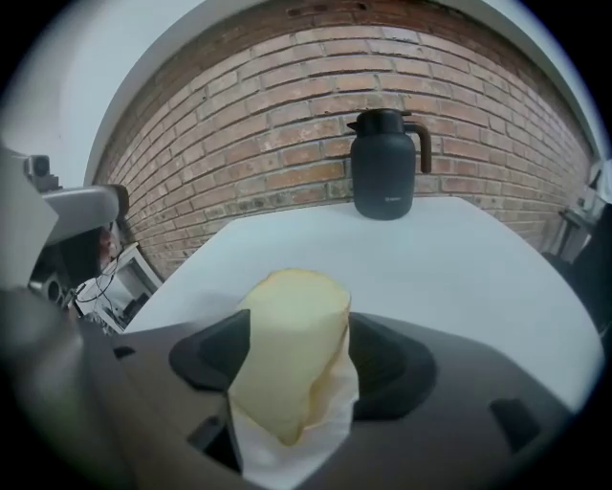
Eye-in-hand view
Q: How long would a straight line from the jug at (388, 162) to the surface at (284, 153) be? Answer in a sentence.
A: I get 10.8 inches.
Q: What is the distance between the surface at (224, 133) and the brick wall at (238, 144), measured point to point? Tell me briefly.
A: Close to 2.5 inches.
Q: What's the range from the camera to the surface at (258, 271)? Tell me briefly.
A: Roughly 9.2 inches.
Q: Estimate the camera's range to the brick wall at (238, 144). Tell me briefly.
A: Roughly 14.1 inches.
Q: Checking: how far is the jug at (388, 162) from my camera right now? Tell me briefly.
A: Approximately 8.4 inches.
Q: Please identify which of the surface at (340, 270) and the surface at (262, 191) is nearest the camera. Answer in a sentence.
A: The surface at (340, 270) is closer.
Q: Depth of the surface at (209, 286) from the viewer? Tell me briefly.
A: 8.7 inches from the camera.
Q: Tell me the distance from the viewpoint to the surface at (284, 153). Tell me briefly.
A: 14.2 inches from the camera.
